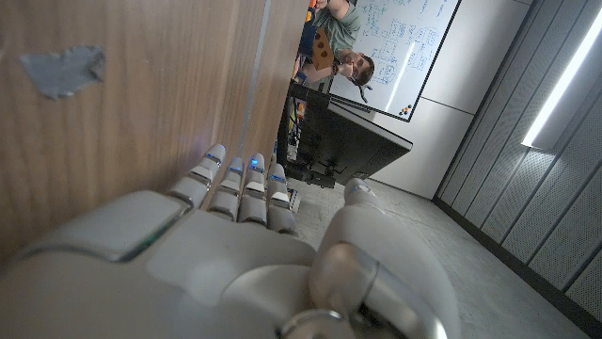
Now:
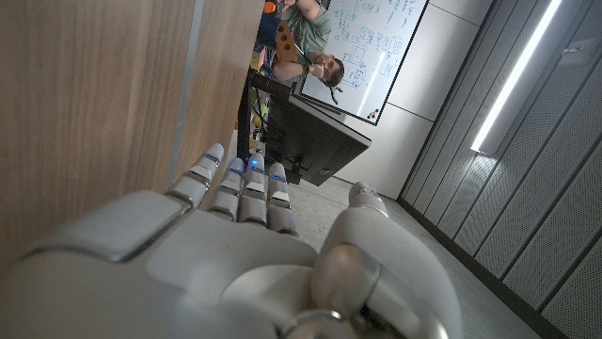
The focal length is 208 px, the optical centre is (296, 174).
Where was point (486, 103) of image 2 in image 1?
[540, 91]
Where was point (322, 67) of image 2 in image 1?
[351, 66]
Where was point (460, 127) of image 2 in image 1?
[507, 120]
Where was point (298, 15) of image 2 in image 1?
[327, 15]
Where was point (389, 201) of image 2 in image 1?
[425, 201]
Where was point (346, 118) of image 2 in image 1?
[376, 115]
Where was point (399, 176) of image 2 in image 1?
[434, 174]
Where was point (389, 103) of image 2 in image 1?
[424, 97]
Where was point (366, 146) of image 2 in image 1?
[406, 149]
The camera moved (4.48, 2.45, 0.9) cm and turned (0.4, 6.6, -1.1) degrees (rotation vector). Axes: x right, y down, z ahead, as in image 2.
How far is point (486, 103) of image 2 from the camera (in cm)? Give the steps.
Match in image 1: (540, 91)
Lens distortion: small, but non-square pixels can throw off triangulation
Depth ≈ 168.2 cm
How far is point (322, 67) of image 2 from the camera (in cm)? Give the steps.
Match in image 1: (351, 66)
Lens distortion: small, but non-square pixels can throw off triangulation
Depth ≈ 150.5 cm
